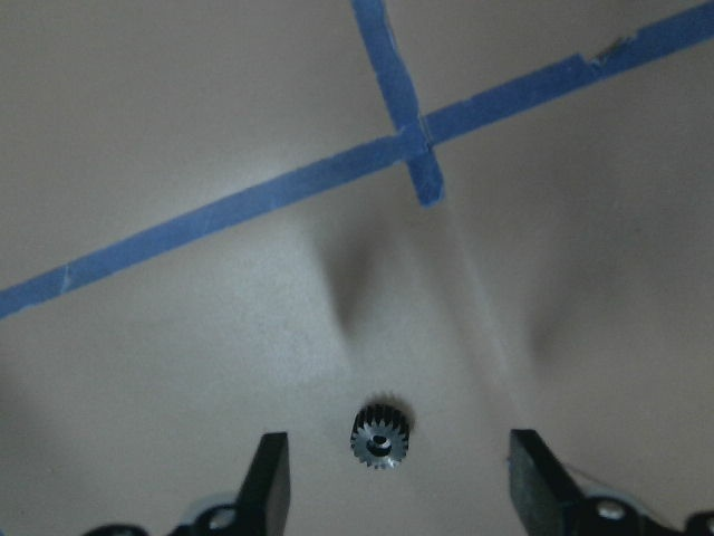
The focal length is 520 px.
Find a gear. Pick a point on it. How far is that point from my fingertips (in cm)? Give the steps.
Where the fingertips would meet: pixel (397, 455), depth: about 16.0 cm
Gear: pixel (380, 430), depth: about 19.0 cm
Forward = object depth - fingertip depth = 19.0 - 16.0 = 3.0 cm
Right of the fingertips: about -0.4 cm
Down from the fingertips: about 0.2 cm
Total distance = sqrt(forward^2 + right^2 + down^2) = sqrt(3.0^2 + (-0.4)^2 + 0.2^2) = 3.0 cm
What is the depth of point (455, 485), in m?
0.205
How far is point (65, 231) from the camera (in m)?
0.190
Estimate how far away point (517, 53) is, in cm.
15.7
